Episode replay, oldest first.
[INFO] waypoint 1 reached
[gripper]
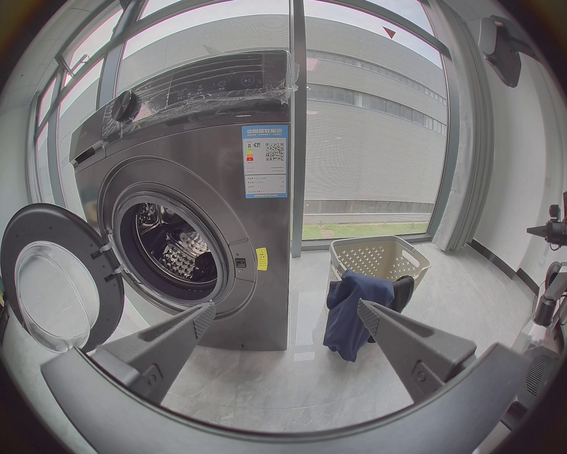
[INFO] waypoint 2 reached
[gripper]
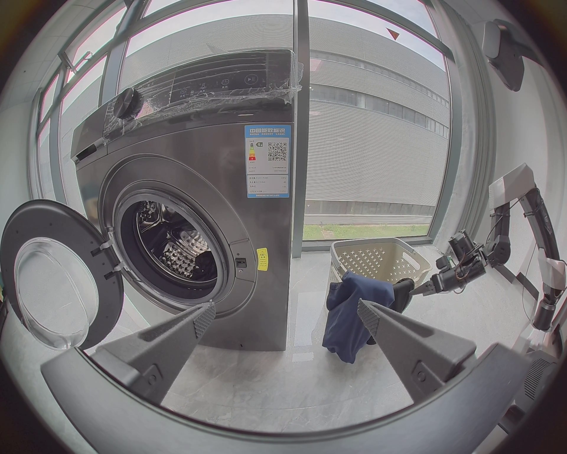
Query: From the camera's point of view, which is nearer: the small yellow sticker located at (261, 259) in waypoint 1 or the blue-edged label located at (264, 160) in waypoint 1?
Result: The blue-edged label.
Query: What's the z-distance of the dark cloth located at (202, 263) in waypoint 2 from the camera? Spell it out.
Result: Forty-nine centimetres.
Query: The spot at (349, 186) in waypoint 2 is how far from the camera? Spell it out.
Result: One hundred two centimetres.
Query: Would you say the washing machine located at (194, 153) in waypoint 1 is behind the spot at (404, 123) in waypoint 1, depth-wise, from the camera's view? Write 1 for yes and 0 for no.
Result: 0
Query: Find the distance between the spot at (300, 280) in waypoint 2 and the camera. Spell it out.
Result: Eighty-eight centimetres.
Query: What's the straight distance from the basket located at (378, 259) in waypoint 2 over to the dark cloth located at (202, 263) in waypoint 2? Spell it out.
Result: Seventy-seven centimetres.
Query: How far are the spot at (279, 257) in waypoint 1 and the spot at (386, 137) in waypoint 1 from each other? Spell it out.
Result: One hundred eighteen centimetres.
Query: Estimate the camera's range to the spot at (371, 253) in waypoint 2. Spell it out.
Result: Sixty-four centimetres.
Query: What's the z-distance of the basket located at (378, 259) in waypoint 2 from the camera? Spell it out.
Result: Sixty-six centimetres.
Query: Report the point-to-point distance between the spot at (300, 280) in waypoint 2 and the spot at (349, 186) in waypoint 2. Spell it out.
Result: Seventy-two centimetres.
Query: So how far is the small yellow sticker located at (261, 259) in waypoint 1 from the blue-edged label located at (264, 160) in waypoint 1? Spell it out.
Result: Eighteen centimetres.
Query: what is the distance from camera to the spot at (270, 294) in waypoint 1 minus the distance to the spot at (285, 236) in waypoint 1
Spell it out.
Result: Six centimetres.
